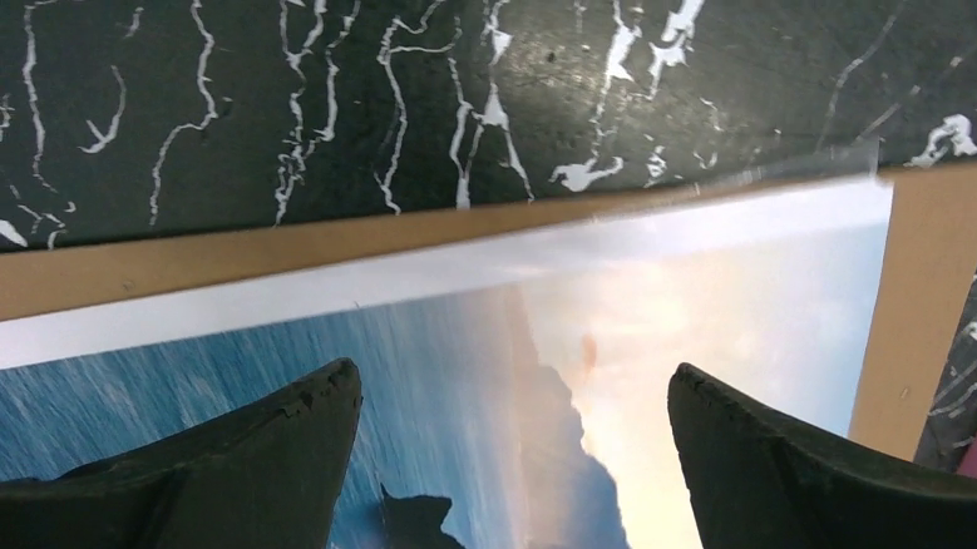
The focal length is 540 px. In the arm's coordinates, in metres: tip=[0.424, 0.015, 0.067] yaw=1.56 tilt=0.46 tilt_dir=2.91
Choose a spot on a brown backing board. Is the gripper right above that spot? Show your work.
Brown backing board: at (83, 276)
Going straight down, the gripper lands at: (499, 297)
Offset right in the picture ≈ -0.136 m
Offset up in the picture ≈ 0.014 m
Picture right, in the arm's axes = (cos(yaw), sin(yaw)) = (cos(1.56), sin(1.56)) = (0.011, 1.000)
Picture up, in the arm's axes = (-sin(yaw), cos(yaw)) = (-1.000, 0.011)
Move = offset right × picture right + offset up × picture up = -0.136 × (0.011, 1.000) + 0.014 × (-1.000, 0.011) = (-0.015, -0.136) m
Target = tip + move = (0.424, 0.015) + (-0.015, -0.136) = (0.409, -0.121) m
Length of the move = √((-0.015)² + (-0.136)²) = 0.137 m
Lined up (within 0.02 m)? 0.137 ≥ 0.02, so no
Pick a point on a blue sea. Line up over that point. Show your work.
Blue sea: at (90, 406)
Going straight down, the gripper lands at: (499, 297)
Offset right in the picture ≈ -0.150 m
Offset up in the picture ≈ -0.038 m
Picture right, in the arm's axes = (cos(yaw), sin(yaw)) = (cos(1.56), sin(1.56)) = (0.011, 1.000)
Picture up, in the arm's axes = (-sin(yaw), cos(yaw)) = (-1.000, 0.011)
Move = offset right × picture right + offset up × picture up = -0.150 × (0.011, 1.000) + (-0.038) × (-1.000, 0.011) = (0.036, -0.150) m
Target = tip + move = (0.424, 0.015) + (0.036, -0.150) = (0.460, -0.135) m
Length of the move = √(0.036² + (-0.150)²) = 0.154 m
Lined up already (within 0.02 m)? 0.154 ≥ 0.02, so no
